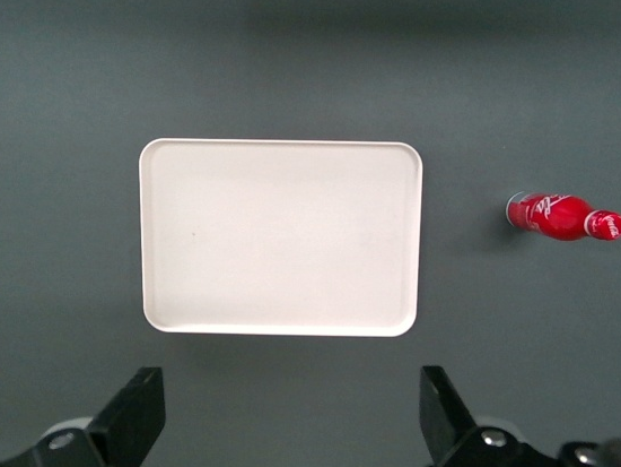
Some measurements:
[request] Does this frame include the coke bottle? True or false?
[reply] true
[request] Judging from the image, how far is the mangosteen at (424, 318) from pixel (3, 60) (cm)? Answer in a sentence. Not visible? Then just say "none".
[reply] none
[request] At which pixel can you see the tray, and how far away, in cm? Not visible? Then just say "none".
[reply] (164, 235), 59.5 cm
